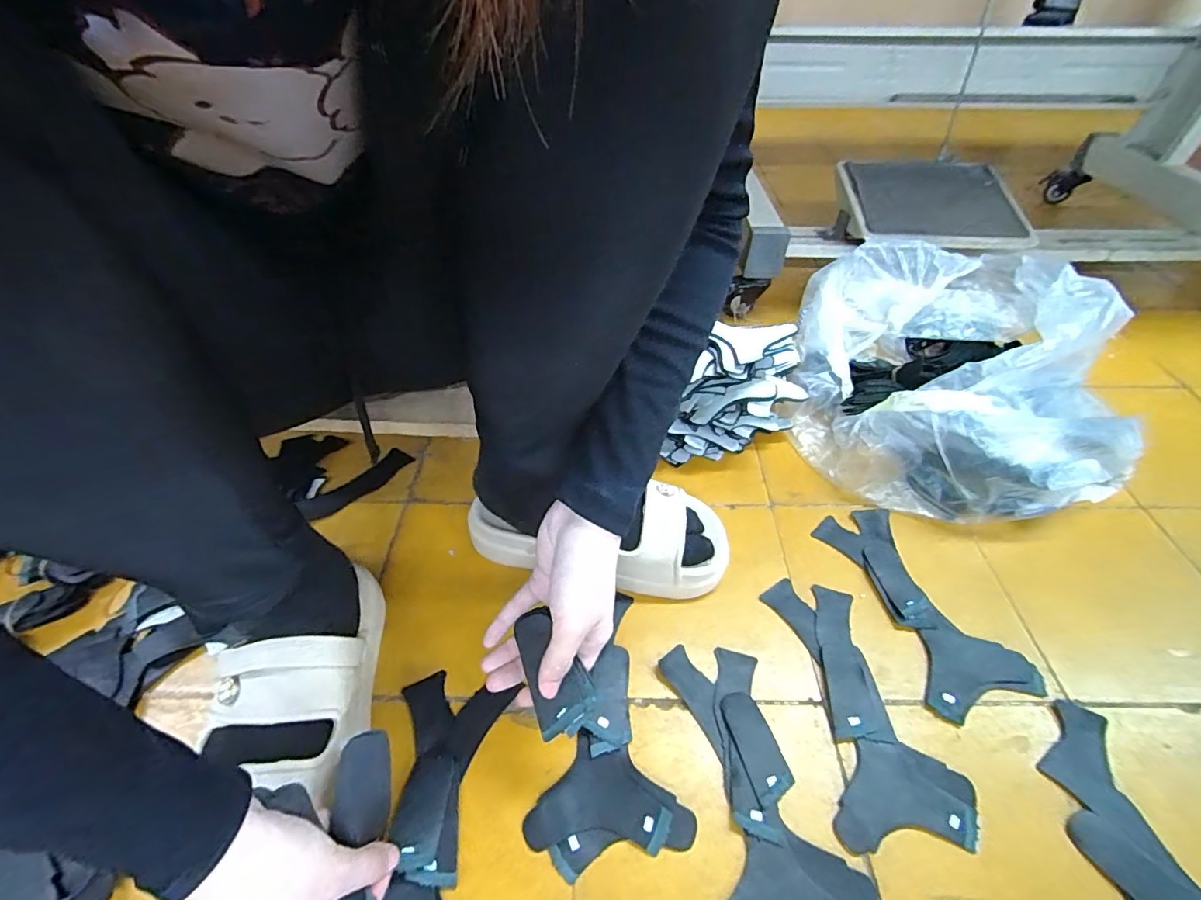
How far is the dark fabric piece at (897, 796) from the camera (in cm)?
36.6
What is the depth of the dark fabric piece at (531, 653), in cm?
34.6
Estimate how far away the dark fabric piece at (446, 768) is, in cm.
38.1
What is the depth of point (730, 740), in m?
0.402
